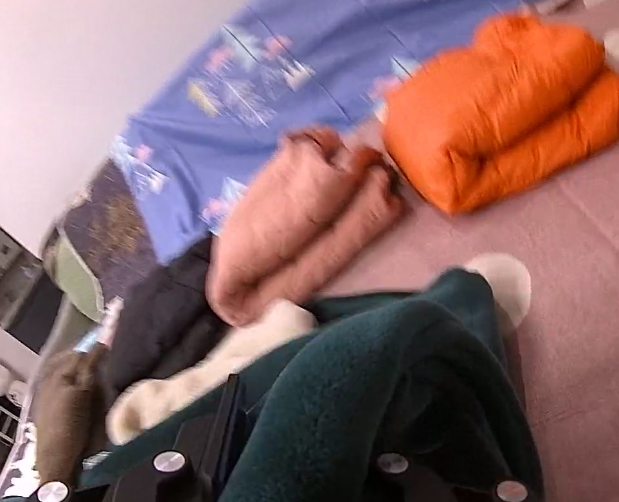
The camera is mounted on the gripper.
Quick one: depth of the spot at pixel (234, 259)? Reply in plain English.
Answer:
The camera is separated from the spot at pixel (234, 259) by 39 cm.
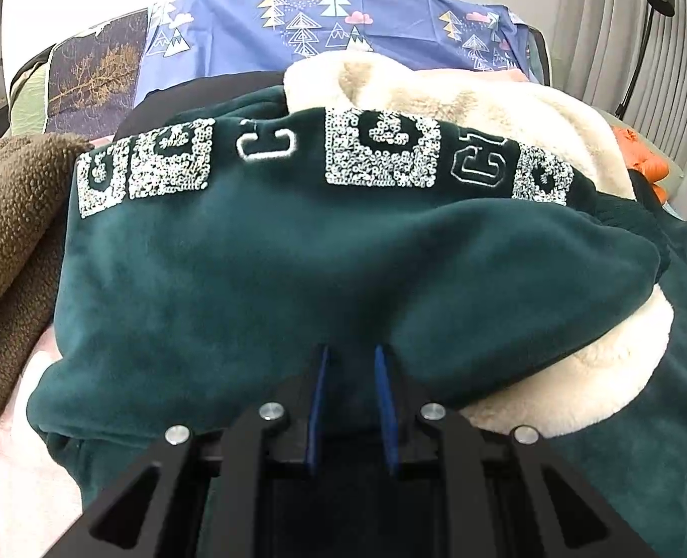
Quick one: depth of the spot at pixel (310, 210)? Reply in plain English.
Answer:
The camera is separated from the spot at pixel (310, 210) by 12 cm.
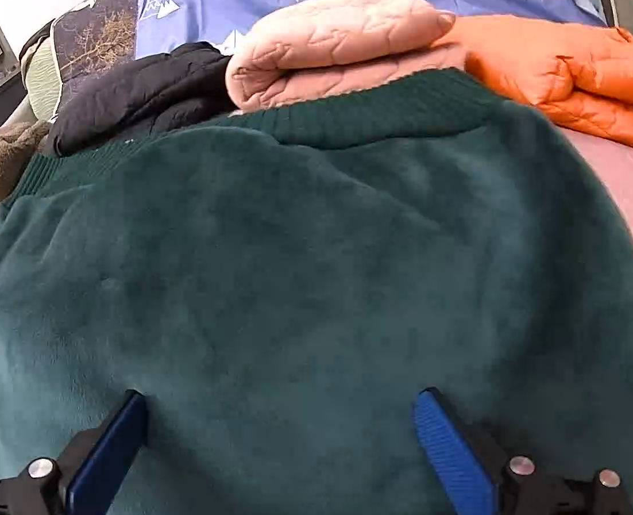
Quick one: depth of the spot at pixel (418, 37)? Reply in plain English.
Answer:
The camera is separated from the spot at pixel (418, 37) by 26 cm.
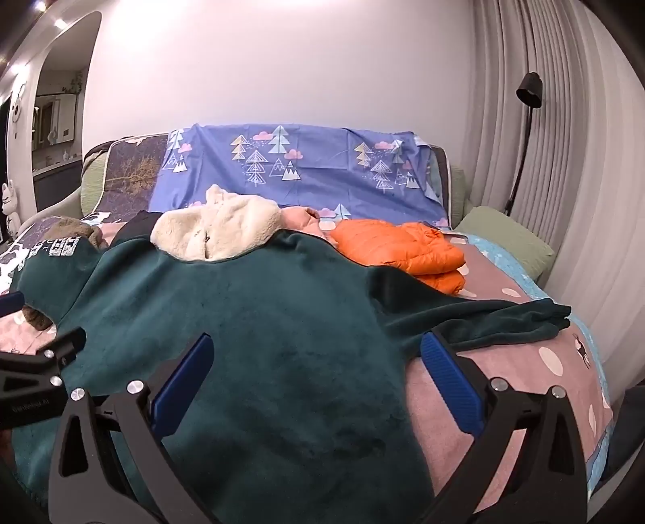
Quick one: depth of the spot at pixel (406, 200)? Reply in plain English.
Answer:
The camera is separated from the spot at pixel (406, 200) by 110 cm.
